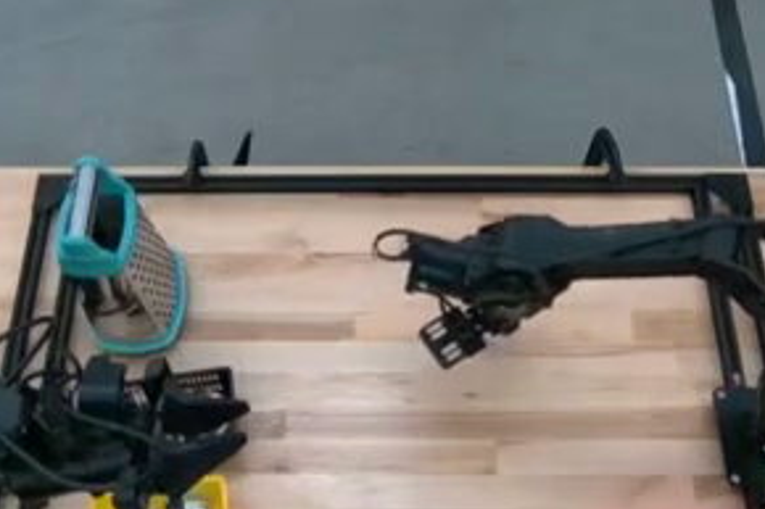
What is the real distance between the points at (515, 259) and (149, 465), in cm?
37.4
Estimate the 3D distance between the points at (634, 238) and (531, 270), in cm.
9.5
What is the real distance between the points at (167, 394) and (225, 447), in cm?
7.8
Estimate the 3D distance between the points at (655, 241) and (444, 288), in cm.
22.7
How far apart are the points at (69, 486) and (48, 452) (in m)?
0.034
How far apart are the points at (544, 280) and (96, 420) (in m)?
0.415
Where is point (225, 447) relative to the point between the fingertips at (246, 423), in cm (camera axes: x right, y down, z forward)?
-1.4, 1.6, -2.3
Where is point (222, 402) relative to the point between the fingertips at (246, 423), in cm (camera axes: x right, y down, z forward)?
-2.3, -1.6, 1.6
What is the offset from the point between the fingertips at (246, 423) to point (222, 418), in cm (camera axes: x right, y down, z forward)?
-2.5, -0.1, 2.3
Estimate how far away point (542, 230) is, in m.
0.793
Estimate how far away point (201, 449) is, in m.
0.688
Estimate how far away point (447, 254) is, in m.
0.855
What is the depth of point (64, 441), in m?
0.707
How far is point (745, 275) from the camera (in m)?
0.690
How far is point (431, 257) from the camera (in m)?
0.856
